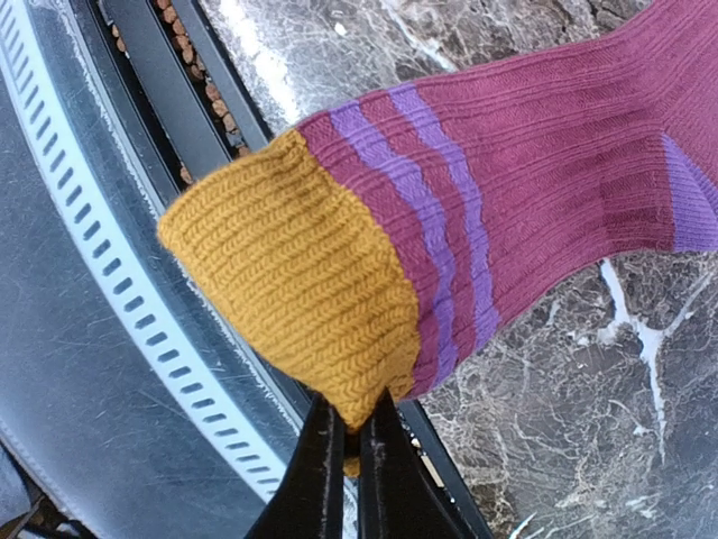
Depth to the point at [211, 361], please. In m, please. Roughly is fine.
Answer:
Approximately 0.18 m.
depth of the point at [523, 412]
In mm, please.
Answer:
Approximately 161 mm.
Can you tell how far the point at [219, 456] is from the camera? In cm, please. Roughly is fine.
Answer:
Approximately 21 cm.
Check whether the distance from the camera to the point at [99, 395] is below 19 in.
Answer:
Yes.
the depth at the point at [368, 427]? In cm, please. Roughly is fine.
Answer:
Approximately 6 cm.
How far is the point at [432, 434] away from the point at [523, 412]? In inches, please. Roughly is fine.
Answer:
Approximately 2 in.
